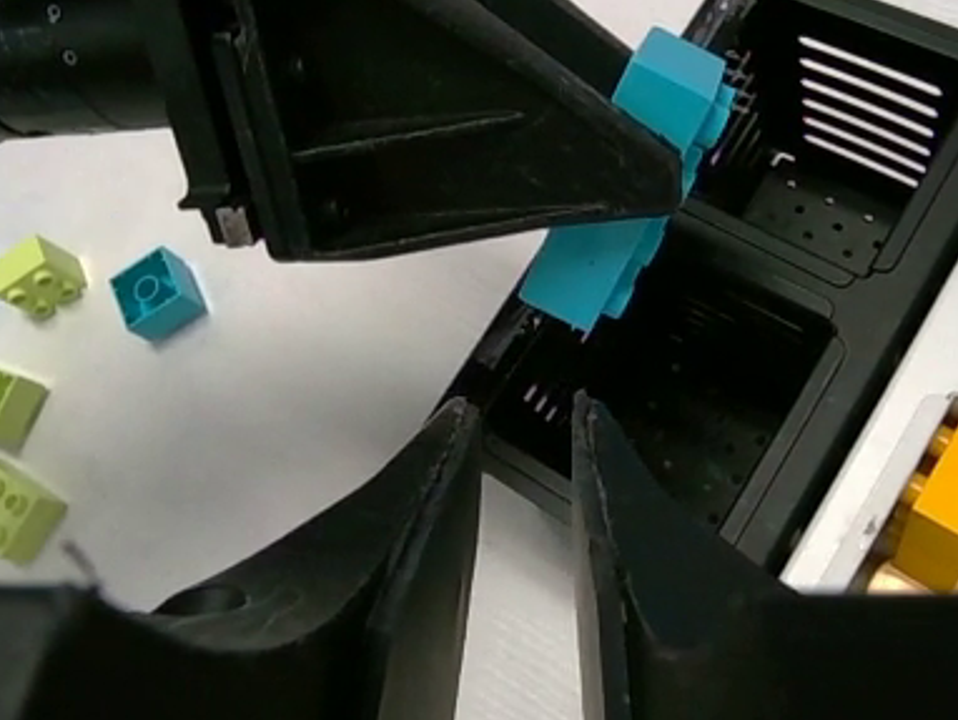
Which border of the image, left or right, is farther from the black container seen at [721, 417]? left
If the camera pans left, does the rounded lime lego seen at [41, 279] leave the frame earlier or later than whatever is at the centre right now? later
